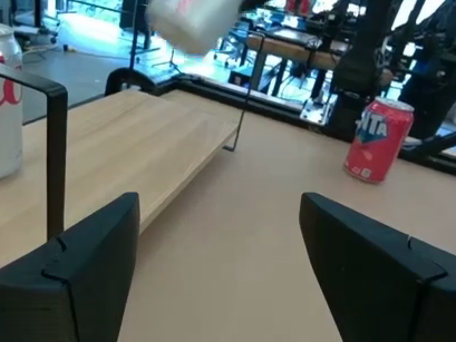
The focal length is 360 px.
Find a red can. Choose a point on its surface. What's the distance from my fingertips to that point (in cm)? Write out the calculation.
Where the fingertips would meet: pixel (221, 209), depth: about 11.0 cm
Red can: pixel (388, 115), depth: about 51.1 cm
Forward = object depth - fingertip depth = 51.1 - 11.0 = 40.1 cm
Right of the fingertips: about 27.6 cm
Down from the fingertips: about -6.3 cm
Total distance = sqrt(forward^2 + right^2 + down^2) = sqrt(40.1^2 + 27.6^2 + (-6.3)^2) = 49.1 cm
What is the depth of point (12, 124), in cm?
29.0
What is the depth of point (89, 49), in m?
3.53
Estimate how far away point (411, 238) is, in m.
0.07
